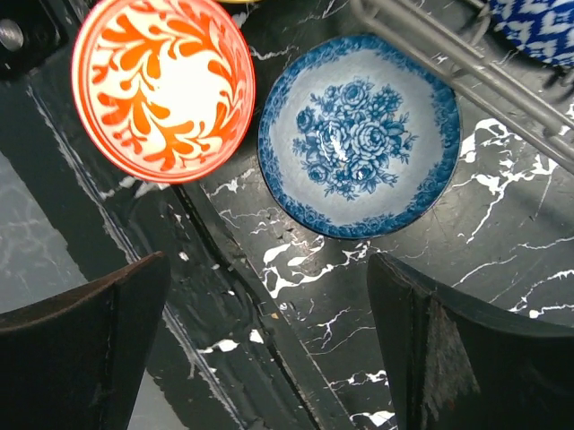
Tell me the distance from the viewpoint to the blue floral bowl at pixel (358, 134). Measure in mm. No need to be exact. 247
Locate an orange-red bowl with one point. (162, 84)
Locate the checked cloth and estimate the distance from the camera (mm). not in this picture
